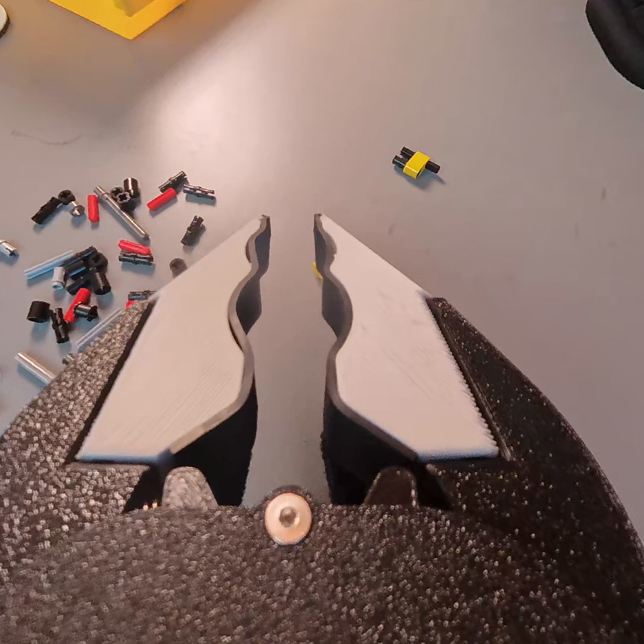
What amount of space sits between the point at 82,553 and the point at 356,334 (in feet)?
0.188

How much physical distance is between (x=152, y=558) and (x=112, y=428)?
2.4cm

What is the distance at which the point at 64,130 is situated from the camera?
0.217m

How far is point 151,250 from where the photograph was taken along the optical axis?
194mm

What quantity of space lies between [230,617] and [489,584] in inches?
1.16

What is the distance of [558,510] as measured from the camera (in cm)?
6.4

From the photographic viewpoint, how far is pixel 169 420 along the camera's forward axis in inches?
2.77

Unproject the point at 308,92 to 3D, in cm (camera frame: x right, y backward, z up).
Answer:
(-0.9, -23.4, 14.6)

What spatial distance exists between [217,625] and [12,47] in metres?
0.353

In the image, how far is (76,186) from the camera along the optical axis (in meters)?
0.204

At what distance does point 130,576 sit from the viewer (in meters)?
0.051

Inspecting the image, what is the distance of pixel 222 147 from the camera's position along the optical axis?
0.712 feet

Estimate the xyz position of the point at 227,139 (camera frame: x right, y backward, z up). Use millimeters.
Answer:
(-55, -219, 108)

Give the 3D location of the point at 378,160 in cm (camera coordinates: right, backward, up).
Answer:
(3.2, -21.8, 9.3)

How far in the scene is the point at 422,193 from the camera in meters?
0.212

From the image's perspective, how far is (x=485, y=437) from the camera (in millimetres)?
72

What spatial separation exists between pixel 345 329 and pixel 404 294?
1.8 centimetres
